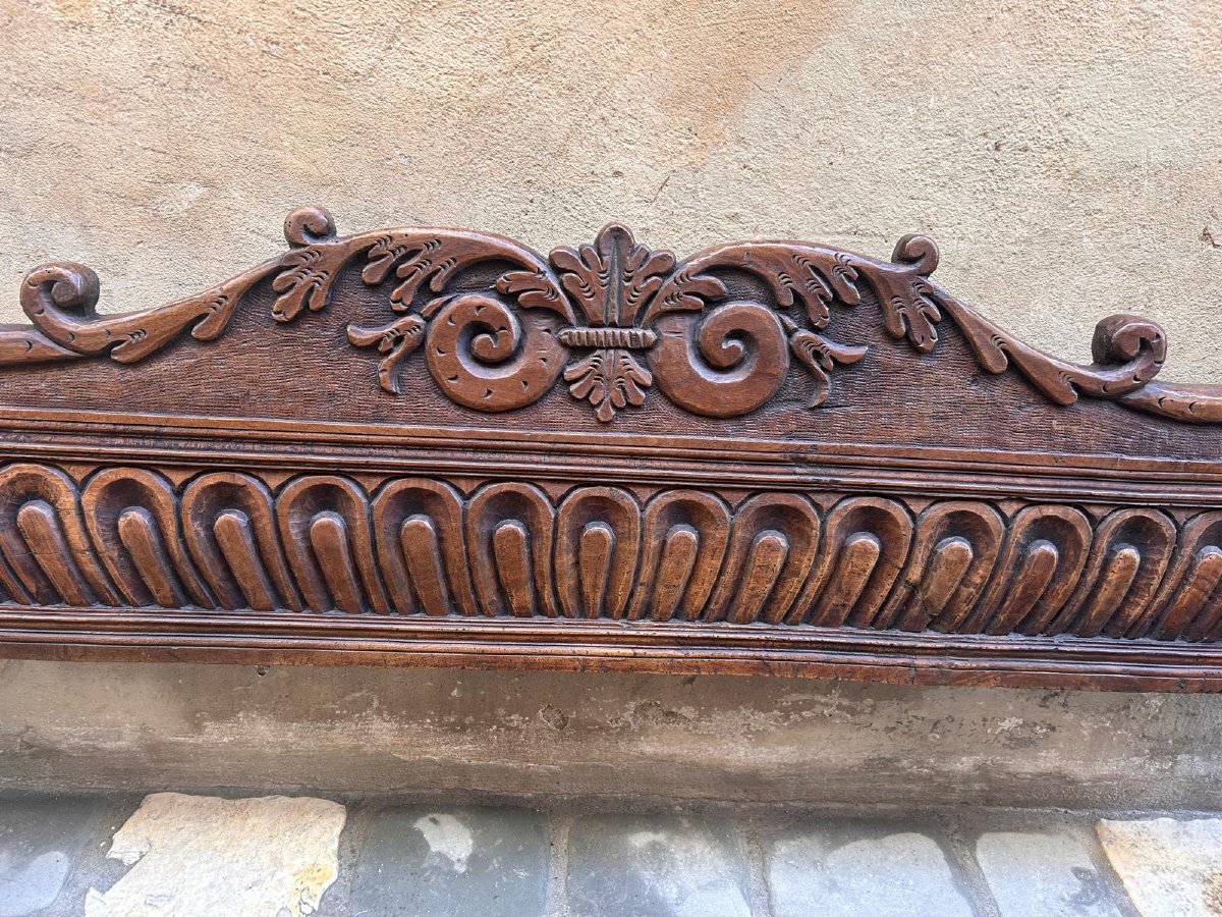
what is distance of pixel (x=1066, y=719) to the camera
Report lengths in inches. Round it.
29
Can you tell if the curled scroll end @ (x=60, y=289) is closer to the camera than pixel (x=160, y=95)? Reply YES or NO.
YES
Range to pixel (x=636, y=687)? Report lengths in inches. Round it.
29
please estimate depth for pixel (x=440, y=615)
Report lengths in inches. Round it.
24
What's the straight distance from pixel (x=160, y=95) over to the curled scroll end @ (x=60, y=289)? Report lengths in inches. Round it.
14
